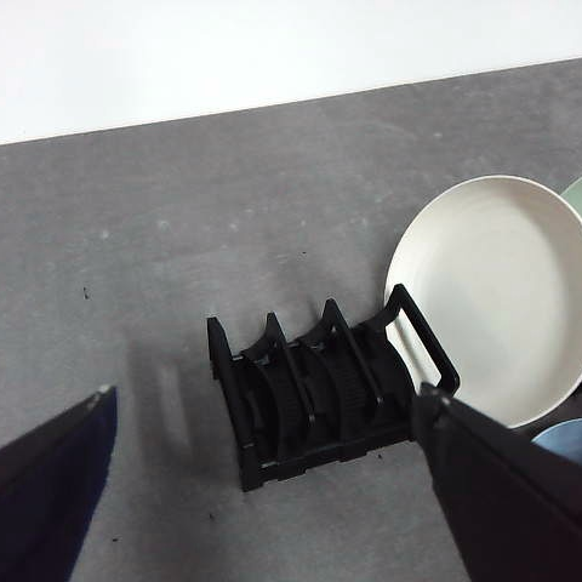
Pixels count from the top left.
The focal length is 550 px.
- Please find the distance between the rack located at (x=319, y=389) and the gripper's fingertips. In metres, please. Leave out the unit.
= 0.362
